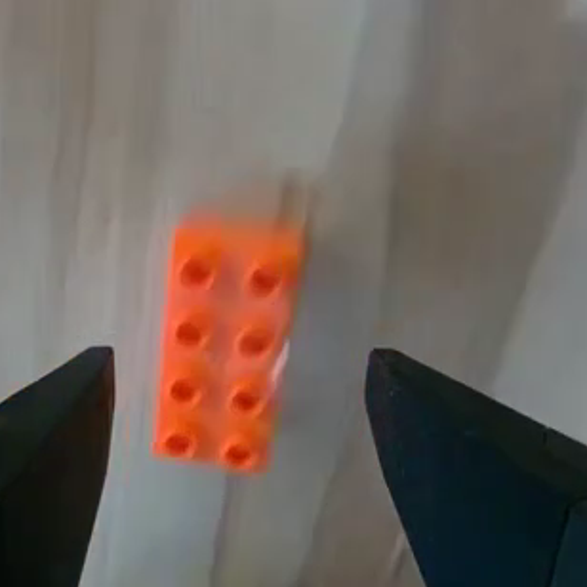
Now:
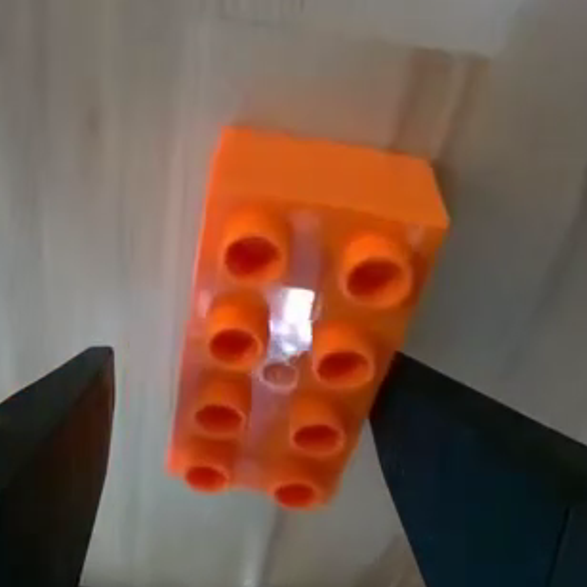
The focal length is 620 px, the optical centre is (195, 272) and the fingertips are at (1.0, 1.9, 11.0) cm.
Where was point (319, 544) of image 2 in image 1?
[263, 520]
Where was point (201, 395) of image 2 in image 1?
[172, 373]
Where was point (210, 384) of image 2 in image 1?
[178, 364]
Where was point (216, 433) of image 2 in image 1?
[182, 403]
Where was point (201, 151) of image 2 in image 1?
[169, 224]
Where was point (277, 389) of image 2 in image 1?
[218, 368]
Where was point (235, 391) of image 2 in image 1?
[193, 370]
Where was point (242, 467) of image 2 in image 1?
[201, 434]
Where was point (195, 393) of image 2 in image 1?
[169, 372]
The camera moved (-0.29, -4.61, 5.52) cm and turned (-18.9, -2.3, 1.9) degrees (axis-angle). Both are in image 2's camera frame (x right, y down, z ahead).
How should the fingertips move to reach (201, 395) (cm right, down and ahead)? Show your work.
Same point in image 1: (172, 373)
Lens distortion: small
Corrected for the turn = (172, 373) rotated by (18.9, 2.3, -1.9) degrees = (197, 167)
Disparity in y = 167 − 395 = -228 px
Pixels from centre = 167 − 272 = -105 px
Depth = (focal length × move down − pixels from centre × move ahead) / disparity = (620 × (-4.61) − (-105) × 5.52) / (-228) = (-2858.2 − (-579.6)) / (-228) = -2278.6 / (-228) = 10.0 cm
Right of the camera = (x − centre x) × depth / focal length = (201 − 195) × 10.0 / 620 = 0.1 cm
Down from the camera = (y − centre y) × depth / focal length = (395 − 272) × 10.0 / 620 = 2.0 cm
Offset = (right, down, depth) − fingertips = (0.1, 2.0, 10.0) − (1.0, 1.9, 11.0) = (-0.9, 0.1, -1.0) cm
Would the fingertips close on that exact spot? yes
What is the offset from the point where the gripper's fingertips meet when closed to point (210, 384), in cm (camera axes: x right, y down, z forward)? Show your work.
Same point in image 1: (178, 364)
Lens distortion: small
Corrected for the turn = (178, 364) rotated by (18.9, 2.3, -1.9) degrees = (203, 158)
Disparity in y = 158 − 384 = -226 px
Pixels from centre = 158 − 272 = -114 px
Depth = (focal length × move down − pixels from centre × move ahead) / disparity = (620 × (-4.61) − (-114) × 5.52) / (-226) = (-2858.2 − (-629.28)) / (-226) = -2228.92 / (-226) = 9.9 cm
Right of the camera = (x − centre x) × depth / focal length = (210 − 195) × 9.9 / 620 = 0.2 cm
Down from the camera = (y − centre y) × depth / focal length = (384 − 272) × 9.9 / 620 = 1.8 cm
Offset = (right, down, depth) − fingertips = (0.2, 1.8, 9.9) − (1.0, 1.9, 11.0) = (-0.8, -0.1, -1.1) cm
Would the fingertips close on that exact spot? yes
